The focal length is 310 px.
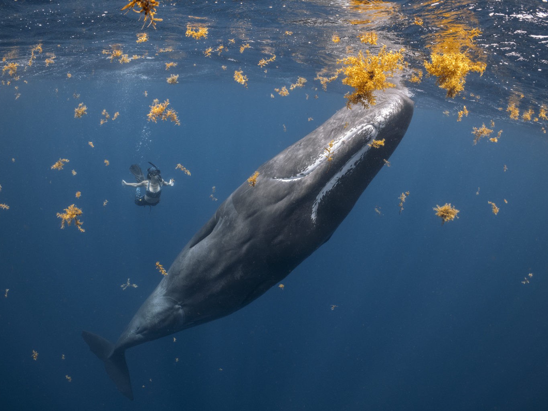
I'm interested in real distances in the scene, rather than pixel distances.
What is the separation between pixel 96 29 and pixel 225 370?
70.0 feet

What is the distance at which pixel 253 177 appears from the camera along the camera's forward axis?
4827mm

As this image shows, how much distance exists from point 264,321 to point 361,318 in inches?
492

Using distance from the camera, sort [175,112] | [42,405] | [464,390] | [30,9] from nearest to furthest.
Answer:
[175,112] → [30,9] → [42,405] → [464,390]

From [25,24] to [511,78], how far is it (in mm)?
20827

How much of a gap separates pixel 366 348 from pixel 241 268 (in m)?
27.2

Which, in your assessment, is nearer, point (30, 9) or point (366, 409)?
point (30, 9)

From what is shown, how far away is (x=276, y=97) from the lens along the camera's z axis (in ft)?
187

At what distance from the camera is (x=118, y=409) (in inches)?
776

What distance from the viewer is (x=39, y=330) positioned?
2280 cm

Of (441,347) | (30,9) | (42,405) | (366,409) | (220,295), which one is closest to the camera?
(220,295)

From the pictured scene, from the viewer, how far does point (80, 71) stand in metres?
28.4

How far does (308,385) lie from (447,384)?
15964 millimetres

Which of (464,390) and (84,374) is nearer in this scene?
(84,374)

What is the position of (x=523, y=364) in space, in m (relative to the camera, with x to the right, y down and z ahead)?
(28.71, 18.29, 34.88)

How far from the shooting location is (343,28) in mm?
11175

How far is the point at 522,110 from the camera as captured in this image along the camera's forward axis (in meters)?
21.2

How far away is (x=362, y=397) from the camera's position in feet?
78.9

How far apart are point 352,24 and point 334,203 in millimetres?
9213

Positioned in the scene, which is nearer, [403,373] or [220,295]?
[220,295]

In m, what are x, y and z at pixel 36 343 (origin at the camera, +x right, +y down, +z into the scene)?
(-17.03, 9.92, 22.78)

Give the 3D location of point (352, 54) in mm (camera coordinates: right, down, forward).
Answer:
(3737, -7167, 14634)

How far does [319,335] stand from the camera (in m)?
26.8
